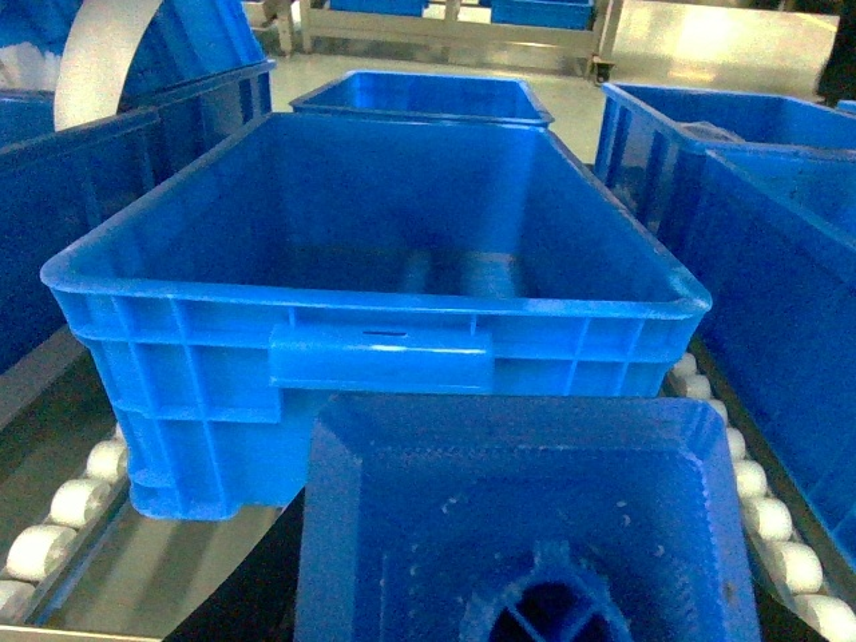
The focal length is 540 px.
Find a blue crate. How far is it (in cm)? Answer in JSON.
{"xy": [298, 268], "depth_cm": 61.3}
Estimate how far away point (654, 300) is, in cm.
29.6
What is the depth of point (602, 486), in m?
0.061
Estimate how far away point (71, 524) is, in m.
0.336
